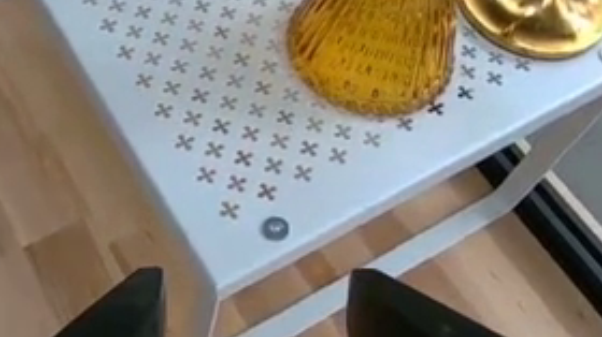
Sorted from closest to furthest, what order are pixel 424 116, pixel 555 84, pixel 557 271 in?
pixel 424 116, pixel 555 84, pixel 557 271

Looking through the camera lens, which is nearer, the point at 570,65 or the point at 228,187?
the point at 228,187

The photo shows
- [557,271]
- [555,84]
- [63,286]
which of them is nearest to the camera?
[555,84]

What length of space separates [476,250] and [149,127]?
0.818 ft

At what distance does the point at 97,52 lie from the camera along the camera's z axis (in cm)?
27.3

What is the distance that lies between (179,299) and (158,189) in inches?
6.04

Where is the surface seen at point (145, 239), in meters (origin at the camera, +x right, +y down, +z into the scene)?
(-0.091, 0.041, 0.400)

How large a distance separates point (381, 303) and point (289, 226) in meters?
0.159

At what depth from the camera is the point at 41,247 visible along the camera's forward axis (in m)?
0.386

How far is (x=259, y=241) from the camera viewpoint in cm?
24.5

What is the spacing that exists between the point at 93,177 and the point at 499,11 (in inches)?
9.60

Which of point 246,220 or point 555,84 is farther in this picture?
point 555,84

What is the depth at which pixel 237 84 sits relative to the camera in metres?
0.277

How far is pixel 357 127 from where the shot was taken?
277 mm

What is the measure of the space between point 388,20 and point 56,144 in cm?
24.5

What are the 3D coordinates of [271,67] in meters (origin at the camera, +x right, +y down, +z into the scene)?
(-0.012, -0.041, 0.285)

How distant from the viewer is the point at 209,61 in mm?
281

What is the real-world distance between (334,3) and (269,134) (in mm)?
55

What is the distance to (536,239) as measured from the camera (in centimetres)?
45.0

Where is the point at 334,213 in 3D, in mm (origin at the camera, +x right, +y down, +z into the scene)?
(11, 16, 256)

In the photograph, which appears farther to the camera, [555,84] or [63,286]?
[63,286]

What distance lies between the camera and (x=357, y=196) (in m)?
0.262

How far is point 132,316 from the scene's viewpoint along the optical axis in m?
0.083
